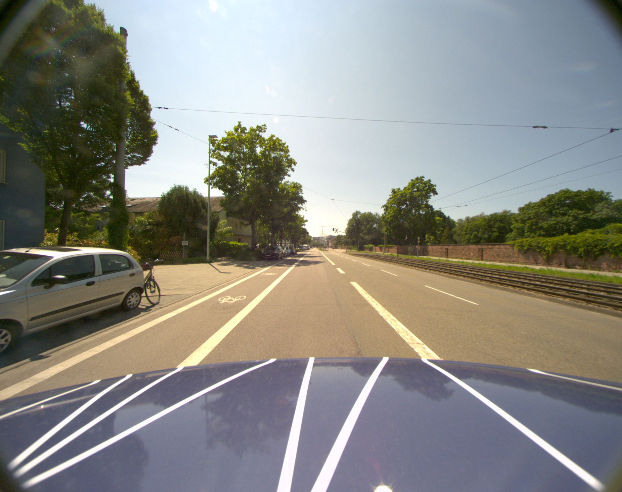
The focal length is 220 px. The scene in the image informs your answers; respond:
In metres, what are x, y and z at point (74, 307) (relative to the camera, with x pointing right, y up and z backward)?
(-4.35, -1.07, -4.00)

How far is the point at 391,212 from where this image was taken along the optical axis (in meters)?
45.8

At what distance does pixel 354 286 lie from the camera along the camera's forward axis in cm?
927

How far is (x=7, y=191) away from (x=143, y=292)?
28.8 ft

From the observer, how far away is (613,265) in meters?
14.9

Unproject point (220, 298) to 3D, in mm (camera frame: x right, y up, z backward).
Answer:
(-3113, -1680, -7394)

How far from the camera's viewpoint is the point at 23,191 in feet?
29.7

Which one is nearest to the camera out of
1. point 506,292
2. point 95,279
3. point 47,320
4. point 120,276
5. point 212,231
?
point 47,320

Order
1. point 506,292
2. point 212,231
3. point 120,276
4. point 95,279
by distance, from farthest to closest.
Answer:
point 212,231 → point 506,292 → point 120,276 → point 95,279

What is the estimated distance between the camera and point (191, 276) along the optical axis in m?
11.7

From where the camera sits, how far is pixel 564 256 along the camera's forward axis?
57.8ft

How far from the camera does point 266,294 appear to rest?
777 centimetres

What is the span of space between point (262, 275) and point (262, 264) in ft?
21.2

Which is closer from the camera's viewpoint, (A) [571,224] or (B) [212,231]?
(B) [212,231]

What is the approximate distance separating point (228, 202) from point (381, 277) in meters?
17.1

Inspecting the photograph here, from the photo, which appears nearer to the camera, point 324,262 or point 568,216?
point 324,262

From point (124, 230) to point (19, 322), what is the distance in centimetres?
766

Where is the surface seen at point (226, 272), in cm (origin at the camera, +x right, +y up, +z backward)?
(-536, -148, -1362)

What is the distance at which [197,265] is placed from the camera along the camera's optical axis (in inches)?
633

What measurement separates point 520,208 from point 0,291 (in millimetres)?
87573

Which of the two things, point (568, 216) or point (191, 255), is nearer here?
point (191, 255)

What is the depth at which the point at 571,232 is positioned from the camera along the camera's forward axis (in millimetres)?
49887

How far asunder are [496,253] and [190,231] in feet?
106
